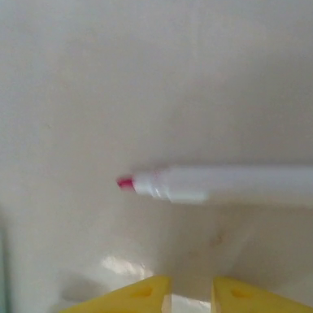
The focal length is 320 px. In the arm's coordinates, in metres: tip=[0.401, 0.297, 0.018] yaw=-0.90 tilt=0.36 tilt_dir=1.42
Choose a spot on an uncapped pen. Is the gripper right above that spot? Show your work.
Uncapped pen: pixel (286, 185)
Spot straight below the gripper: (192, 288)
Offset right in the picture: about 0.025 m
Offset up in the picture: about 0.034 m
Picture right, in the arm's axes = (cos(yaw), sin(yaw)) = (cos(-0.90), sin(-0.90)) = (0.622, -0.783)
Picture up, in the arm's axes = (-sin(yaw), cos(yaw)) = (0.783, 0.622)
Move = offset right * picture right + offset up * picture up = 0.025 * (0.622, -0.783) + 0.034 * (0.783, 0.622) = (0.042, 0.002) m
Target = tip + move = (0.401, 0.297) + (0.042, 0.002) = (0.443, 0.299) m
Distance to move = sqrt(0.042^2 + 0.002^2) = 0.042 m
Lined up (within 0.02 m)? 0.042 >= 0.02, so no
